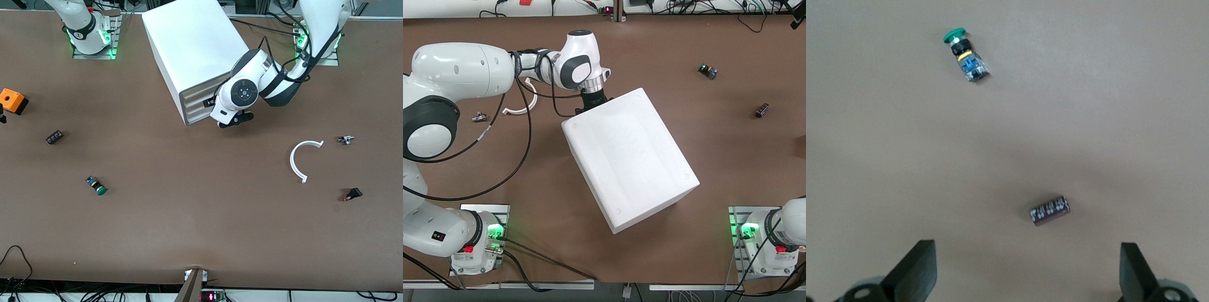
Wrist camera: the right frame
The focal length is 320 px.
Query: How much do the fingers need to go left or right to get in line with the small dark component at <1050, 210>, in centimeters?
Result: Right: 1.1 centimeters
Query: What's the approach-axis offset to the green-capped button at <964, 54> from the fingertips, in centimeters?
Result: 32.6 centimeters
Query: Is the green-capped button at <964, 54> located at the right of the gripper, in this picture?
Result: No
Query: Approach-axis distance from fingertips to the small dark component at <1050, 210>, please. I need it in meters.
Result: 0.336 meters
